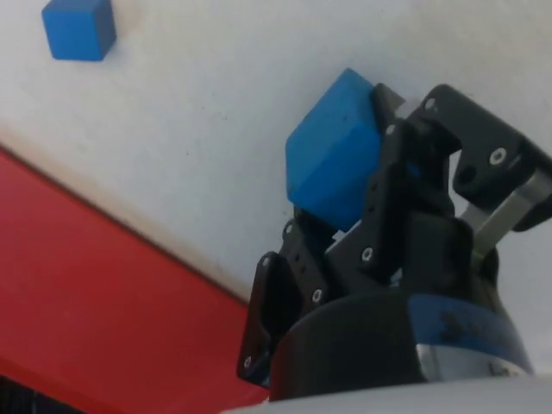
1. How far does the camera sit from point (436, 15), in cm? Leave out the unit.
29.3
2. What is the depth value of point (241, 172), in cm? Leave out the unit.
37.0
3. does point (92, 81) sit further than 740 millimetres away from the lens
nope
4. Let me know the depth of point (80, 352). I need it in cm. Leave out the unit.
52.4
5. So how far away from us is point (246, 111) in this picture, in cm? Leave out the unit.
33.8
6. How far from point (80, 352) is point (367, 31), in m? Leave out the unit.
0.410
